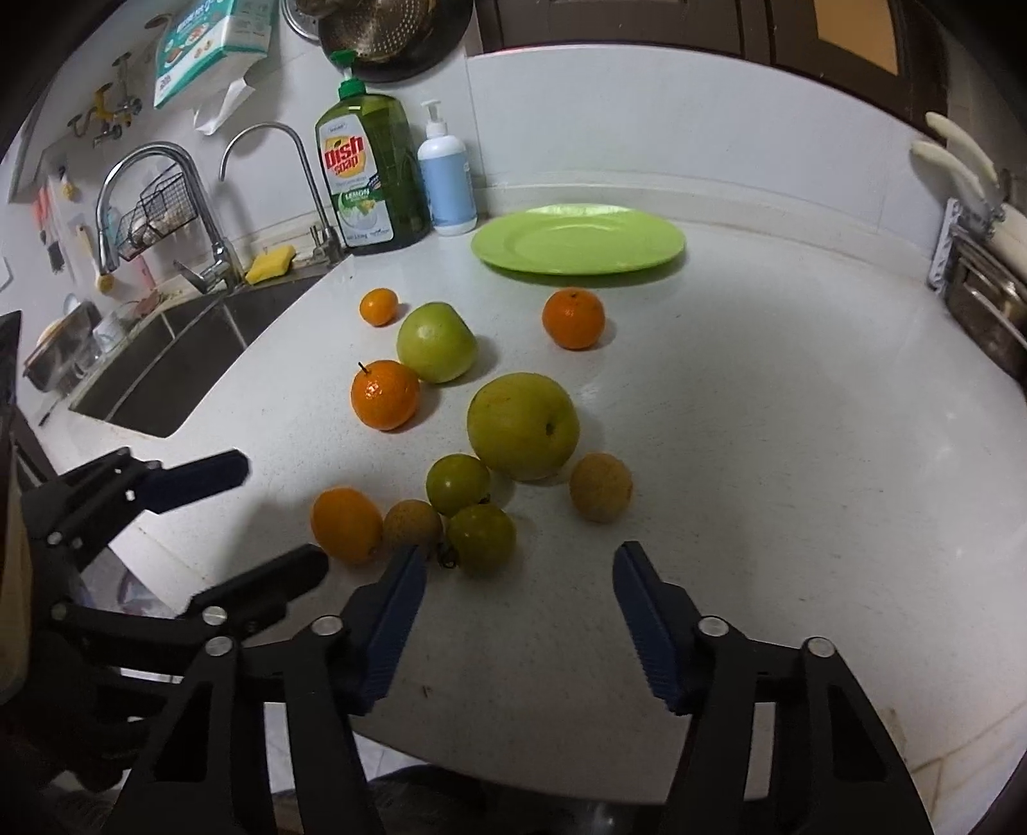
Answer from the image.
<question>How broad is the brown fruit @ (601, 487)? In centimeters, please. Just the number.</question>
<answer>2.8</answer>
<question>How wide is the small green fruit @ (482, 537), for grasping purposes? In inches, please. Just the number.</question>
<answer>1.0</answer>
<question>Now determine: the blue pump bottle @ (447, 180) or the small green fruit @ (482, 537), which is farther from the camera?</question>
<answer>blue pump bottle</answer>
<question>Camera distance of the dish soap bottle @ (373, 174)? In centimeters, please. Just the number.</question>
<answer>37.3</answer>
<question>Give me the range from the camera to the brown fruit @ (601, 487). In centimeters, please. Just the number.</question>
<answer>16.0</answer>
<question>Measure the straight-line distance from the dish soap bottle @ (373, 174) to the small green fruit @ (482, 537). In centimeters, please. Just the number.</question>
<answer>45.0</answer>
